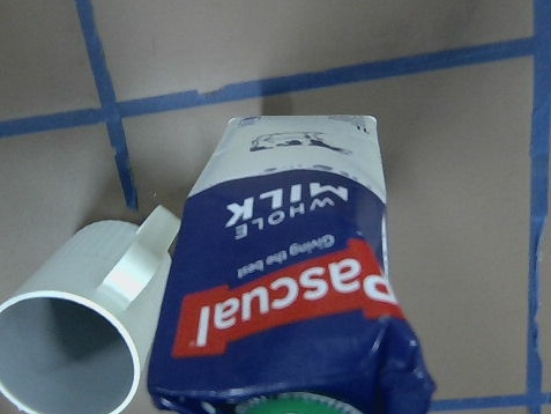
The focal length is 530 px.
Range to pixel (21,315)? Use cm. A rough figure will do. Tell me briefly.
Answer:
The distance between the lens and pixel (21,315) is 28cm.
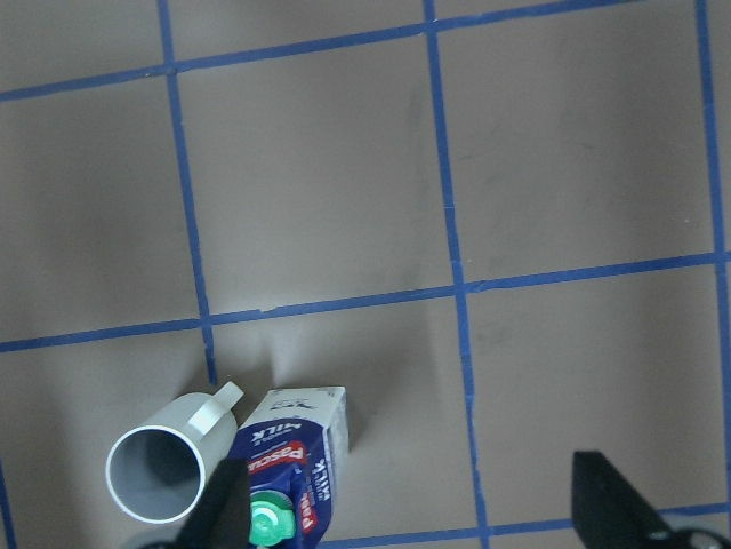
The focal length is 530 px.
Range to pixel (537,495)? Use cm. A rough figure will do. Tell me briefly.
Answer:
The distance between the lens and pixel (537,495) is 51cm.
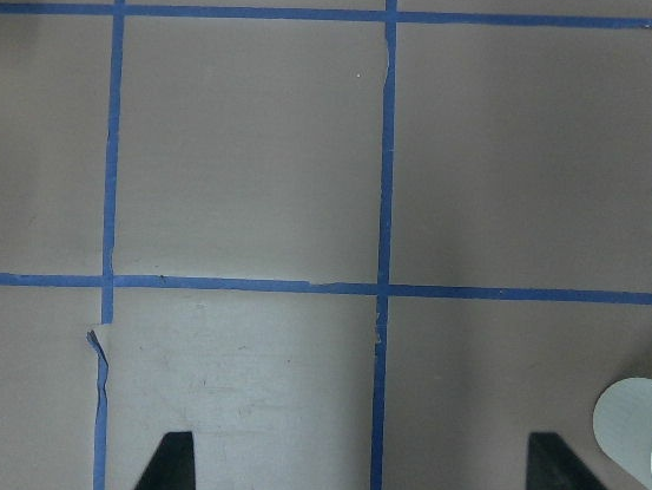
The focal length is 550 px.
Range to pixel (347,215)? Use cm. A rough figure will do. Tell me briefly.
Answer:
The distance between the lens and pixel (347,215) is 48cm.
